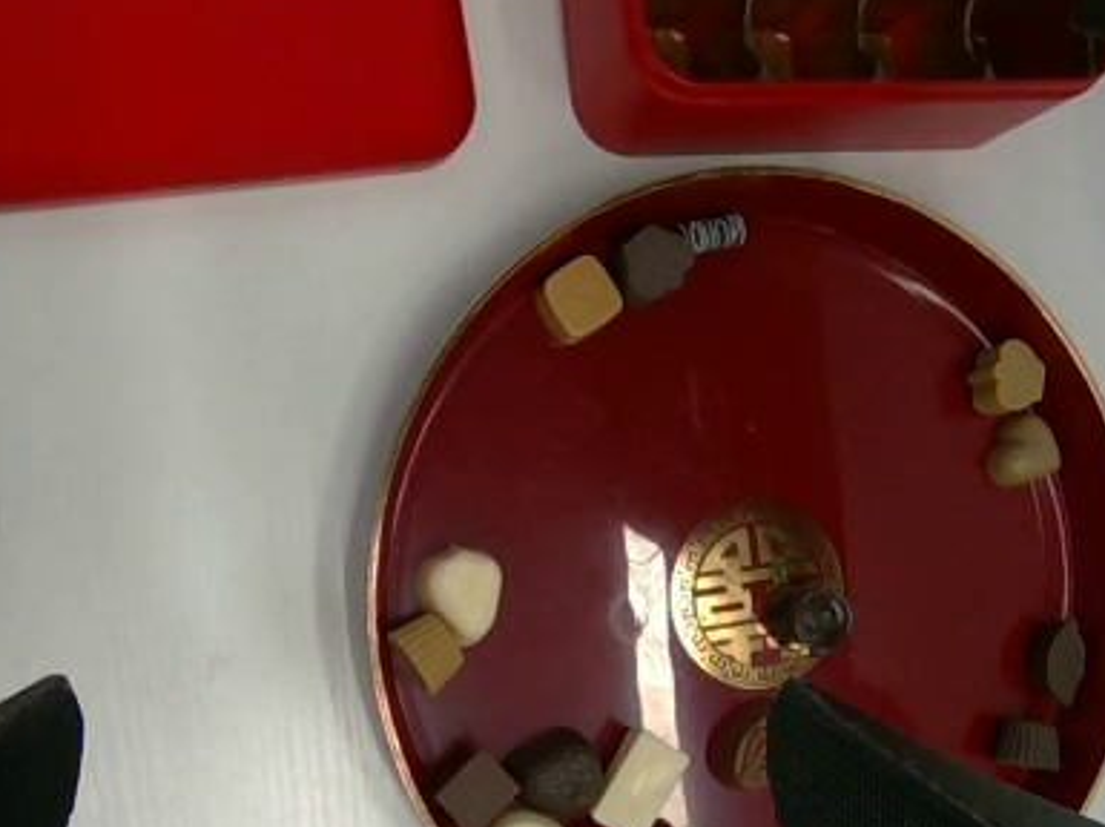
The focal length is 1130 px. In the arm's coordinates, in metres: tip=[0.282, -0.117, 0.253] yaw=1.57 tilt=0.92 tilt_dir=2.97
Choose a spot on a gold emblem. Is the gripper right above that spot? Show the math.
Gold emblem: pixel (762, 549)
Spot straight below the gripper: (275, 645)
Error right in the picture ≈ 0.179 m
Error up in the picture ≈ 0.034 m
Picture right, in the arm's axes = (cos(yaw), sin(yaw)) = (cos(1.57), sin(1.57)) = (0.001, 1.000)
Picture up, in the arm's axes = (-sin(yaw), cos(yaw)) = (-1.000, 0.001)
Move = error right × picture right + error up × picture up = 0.179 × (0.001, 1.000) + 0.034 × (-1.000, 0.001) = (-0.034, 0.179) m
New position = tip + move = (0.282, -0.117) + (-0.034, 0.179) = (0.248, 0.062) m
Distance to move = √((-0.034)² + 0.179²) = 0.182 m
Lined up (within 0.02 m)? 0.182 ≥ 0.02, so no
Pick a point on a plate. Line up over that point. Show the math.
Plate: pixel (767, 423)
Spot straight below the gripper: (275, 645)
Error right in the picture ≈ 0.181 m
Error up in the picture ≈ 0.081 m
Picture right, in the arm's axes = (cos(yaw), sin(yaw)) = (cos(1.57), sin(1.57)) = (0.001, 1.000)
Picture up, in the arm's axes = (-sin(yaw), cos(yaw)) = (-1.000, 0.001)
Move = error right × picture right + error up × picture up = 0.181 × (0.001, 1.000) + 0.081 × (-1.000, 0.001) = (-0.081, 0.181) m
New position = tip + move = (0.282, -0.117) + (-0.081, 0.181) = (0.201, 0.064) m
Distance to move = √((-0.081)² + 0.181²) = 0.198 m
Lined up before moving (within 0.02 m)? 0.198 ≥ 0.02, so no
